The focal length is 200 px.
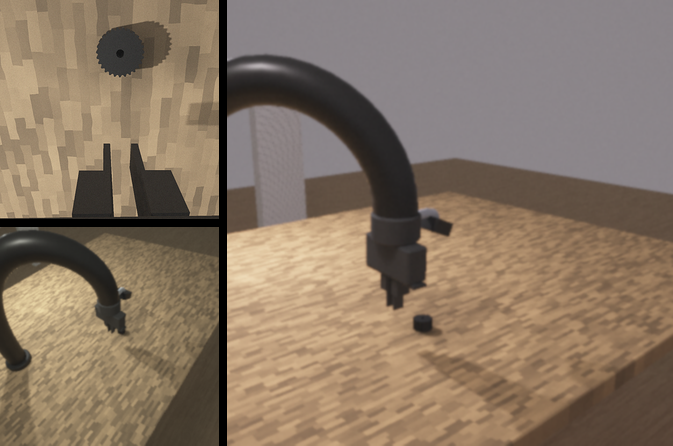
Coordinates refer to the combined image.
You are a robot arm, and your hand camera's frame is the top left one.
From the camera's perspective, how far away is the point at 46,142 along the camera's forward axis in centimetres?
18.1

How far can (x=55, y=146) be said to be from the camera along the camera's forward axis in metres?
0.183

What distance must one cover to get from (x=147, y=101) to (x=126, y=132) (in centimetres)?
3.3

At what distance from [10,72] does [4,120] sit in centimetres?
4.4

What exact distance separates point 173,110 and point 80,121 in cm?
7.8

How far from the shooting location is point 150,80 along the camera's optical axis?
0.515 feet

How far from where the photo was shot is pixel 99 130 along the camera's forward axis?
0.574 feet

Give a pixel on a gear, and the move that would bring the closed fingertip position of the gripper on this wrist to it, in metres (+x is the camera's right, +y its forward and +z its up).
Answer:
(121, 59), offset (0.002, 0.011, 0.060)

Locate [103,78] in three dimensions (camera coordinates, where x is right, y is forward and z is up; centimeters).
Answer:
(-0.5, 15.7, 2.4)

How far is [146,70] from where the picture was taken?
0.154m

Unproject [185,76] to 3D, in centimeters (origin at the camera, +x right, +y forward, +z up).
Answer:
(5.8, 15.5, 2.5)

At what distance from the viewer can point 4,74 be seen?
15.7 centimetres

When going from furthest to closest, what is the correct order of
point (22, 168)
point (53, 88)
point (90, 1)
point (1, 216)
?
point (1, 216)
point (22, 168)
point (53, 88)
point (90, 1)

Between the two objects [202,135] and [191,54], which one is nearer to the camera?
[191,54]

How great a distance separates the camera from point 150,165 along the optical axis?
0.621 feet

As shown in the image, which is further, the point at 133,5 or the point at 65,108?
the point at 65,108

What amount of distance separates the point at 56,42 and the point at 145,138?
106 millimetres

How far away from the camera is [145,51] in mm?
148
